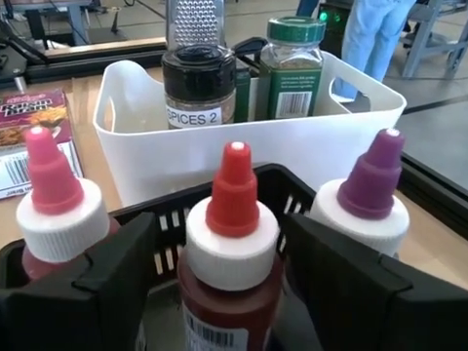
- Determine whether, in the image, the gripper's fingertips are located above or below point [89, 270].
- Above
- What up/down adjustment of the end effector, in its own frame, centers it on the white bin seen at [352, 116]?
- 22 millimeters up
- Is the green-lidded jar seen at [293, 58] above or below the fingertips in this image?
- Above
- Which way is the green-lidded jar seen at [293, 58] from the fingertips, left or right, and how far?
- 69 millimeters to the right
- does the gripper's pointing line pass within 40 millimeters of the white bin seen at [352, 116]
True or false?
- False
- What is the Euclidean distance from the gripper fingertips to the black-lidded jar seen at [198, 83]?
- About 98 millimeters
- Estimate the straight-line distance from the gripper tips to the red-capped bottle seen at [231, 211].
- About 28 millimeters
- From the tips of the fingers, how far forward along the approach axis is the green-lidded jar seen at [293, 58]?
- About 173 millimeters
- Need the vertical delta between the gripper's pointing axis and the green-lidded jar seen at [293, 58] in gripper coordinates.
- 53 millimeters up
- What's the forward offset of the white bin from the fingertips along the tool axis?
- About 88 millimeters
